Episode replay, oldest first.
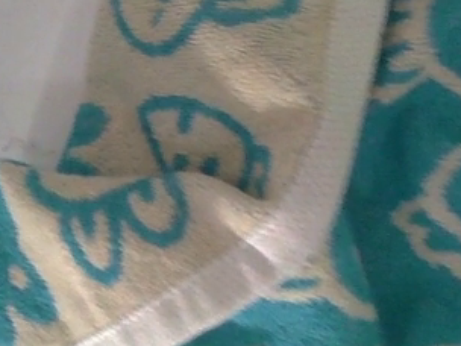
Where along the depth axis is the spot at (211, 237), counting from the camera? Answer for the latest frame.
15.5 cm
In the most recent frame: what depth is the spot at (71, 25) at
21.6 cm
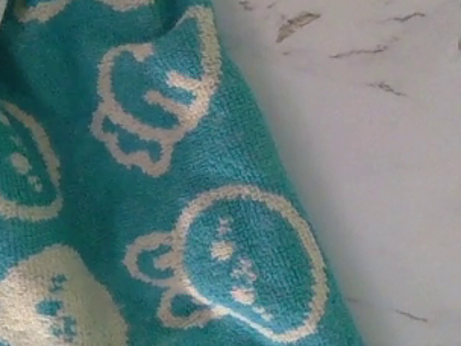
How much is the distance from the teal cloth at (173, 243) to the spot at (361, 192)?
6.0 cm
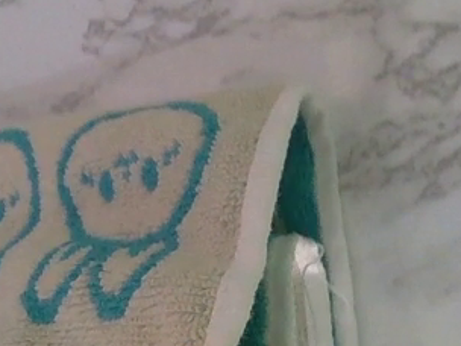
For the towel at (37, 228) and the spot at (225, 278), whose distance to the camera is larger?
the towel at (37, 228)
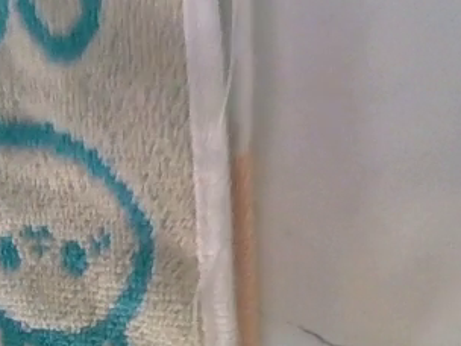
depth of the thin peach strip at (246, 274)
11.6 cm
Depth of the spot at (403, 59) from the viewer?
10.1 cm
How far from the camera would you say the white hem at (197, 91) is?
11.2 cm
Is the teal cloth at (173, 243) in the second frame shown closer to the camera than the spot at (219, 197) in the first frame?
no
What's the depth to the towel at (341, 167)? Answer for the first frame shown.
14.5 cm
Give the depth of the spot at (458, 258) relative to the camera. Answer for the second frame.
18.0 cm
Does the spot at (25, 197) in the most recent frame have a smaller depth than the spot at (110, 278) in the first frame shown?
yes
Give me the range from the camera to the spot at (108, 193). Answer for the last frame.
12.1 cm
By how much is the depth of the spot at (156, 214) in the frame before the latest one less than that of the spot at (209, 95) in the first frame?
3.8 cm
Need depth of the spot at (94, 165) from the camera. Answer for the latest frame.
12.1 cm
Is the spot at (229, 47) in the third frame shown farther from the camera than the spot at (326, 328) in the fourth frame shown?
yes
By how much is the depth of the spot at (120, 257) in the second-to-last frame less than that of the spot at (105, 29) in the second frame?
5.9 cm
